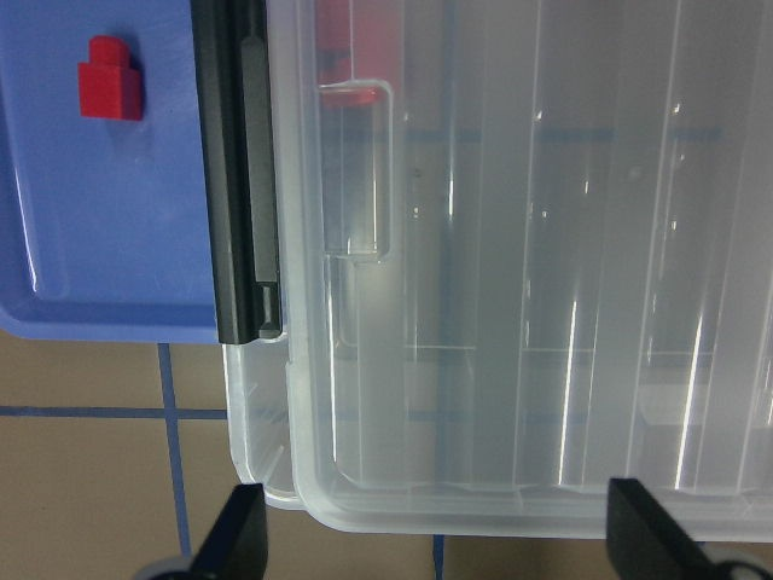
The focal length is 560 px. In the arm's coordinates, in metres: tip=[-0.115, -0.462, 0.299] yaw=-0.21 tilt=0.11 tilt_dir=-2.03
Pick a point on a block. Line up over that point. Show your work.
Block: at (110, 82)
Spot straight below the gripper: (416, 281)
Error right in the picture ≈ -0.216 m
Error up in the picture ≈ 0.154 m
Picture right, in the arm's axes = (cos(yaw), sin(yaw)) = (cos(-0.21), sin(-0.21)) = (0.978, -0.208)
Picture up, in the arm's axes = (-sin(yaw), cos(yaw)) = (0.208, 0.978)
Move = error right × picture right + error up × picture up = -0.216 × (0.978, -0.208) + 0.154 × (0.208, 0.978) = (-0.179, 0.196) m
Target = tip + move = (-0.115, -0.462) + (-0.179, 0.196) = (-0.294, -0.266) m
Distance to move = √((-0.179)² + 0.196²) = 0.265 m
Lined up to begin with (within 0.02 m)? 0.265 ≥ 0.02, so no
